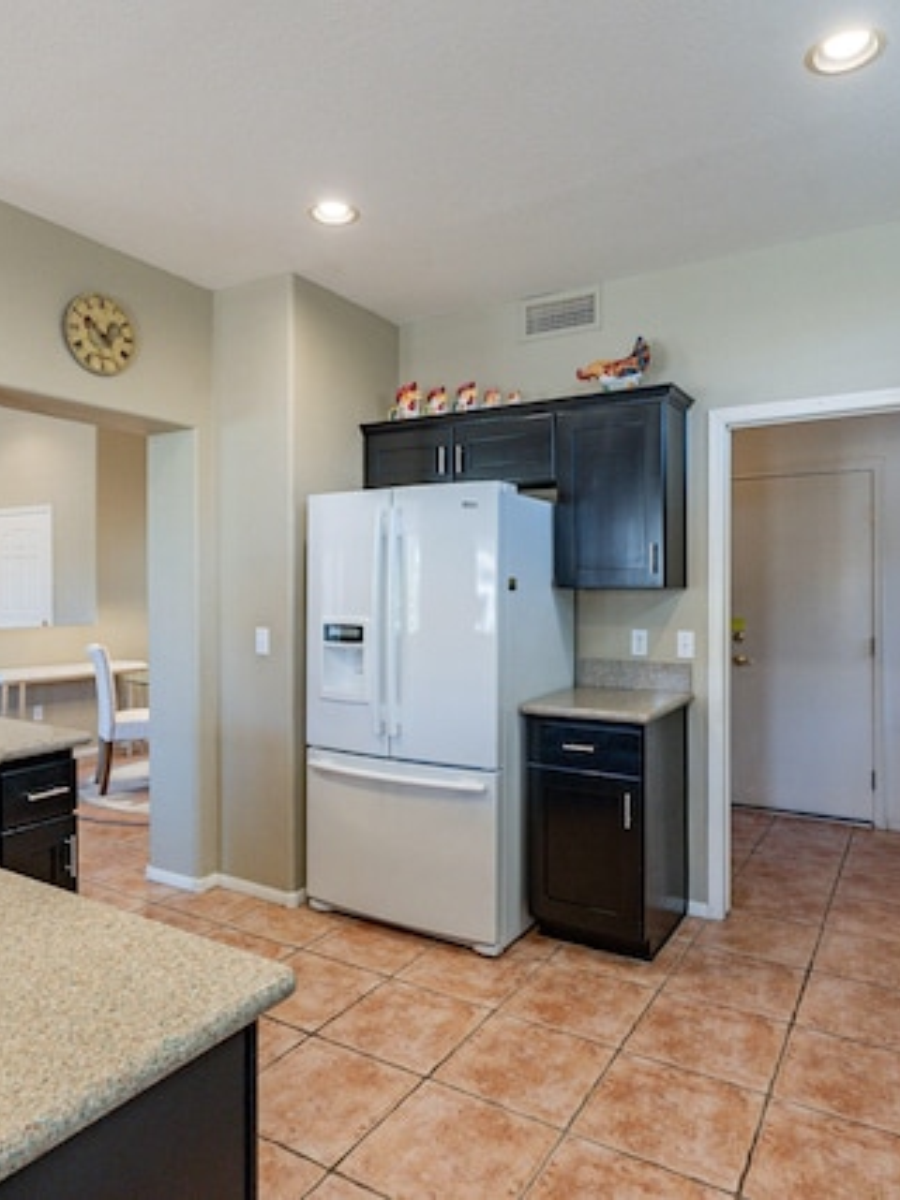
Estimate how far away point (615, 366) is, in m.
3.256
